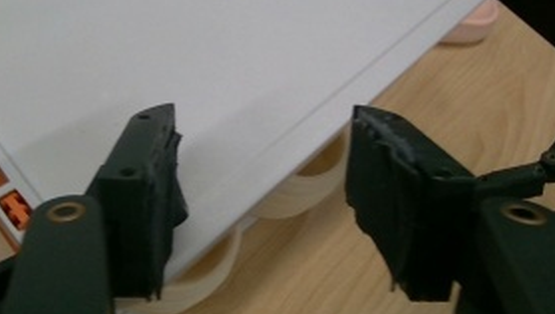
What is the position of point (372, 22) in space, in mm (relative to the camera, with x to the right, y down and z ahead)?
(36, -51, 167)

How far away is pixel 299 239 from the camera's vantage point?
308 mm

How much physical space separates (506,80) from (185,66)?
0.427 meters

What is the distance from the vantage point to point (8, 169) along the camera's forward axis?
0.318ft

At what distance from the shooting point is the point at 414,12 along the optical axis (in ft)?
0.585

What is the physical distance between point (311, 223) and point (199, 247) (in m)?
0.227

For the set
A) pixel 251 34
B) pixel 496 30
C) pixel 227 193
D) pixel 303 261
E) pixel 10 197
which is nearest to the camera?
pixel 10 197

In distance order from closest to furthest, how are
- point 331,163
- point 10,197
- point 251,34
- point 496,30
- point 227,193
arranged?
point 10,197 → point 227,193 → point 251,34 → point 331,163 → point 496,30

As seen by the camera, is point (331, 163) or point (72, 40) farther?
point (331, 163)

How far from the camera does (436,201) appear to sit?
7.6 centimetres

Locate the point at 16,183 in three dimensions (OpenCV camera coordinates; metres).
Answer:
(-0.062, 0.007, 0.097)

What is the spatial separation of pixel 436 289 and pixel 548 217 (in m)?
0.022

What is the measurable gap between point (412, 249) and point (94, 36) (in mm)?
104

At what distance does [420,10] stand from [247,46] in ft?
0.264

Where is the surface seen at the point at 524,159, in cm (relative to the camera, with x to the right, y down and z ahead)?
(22.0, 0.2, 42.1)

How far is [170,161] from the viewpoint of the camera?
0.291 feet

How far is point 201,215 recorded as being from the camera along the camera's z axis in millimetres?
111

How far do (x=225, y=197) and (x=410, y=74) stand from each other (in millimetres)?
350

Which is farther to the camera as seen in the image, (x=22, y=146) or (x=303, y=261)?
(x=303, y=261)

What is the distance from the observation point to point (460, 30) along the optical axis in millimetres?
446

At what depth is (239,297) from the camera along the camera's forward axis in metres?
0.276

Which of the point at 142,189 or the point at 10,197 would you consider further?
the point at 10,197

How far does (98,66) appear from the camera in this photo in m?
0.120
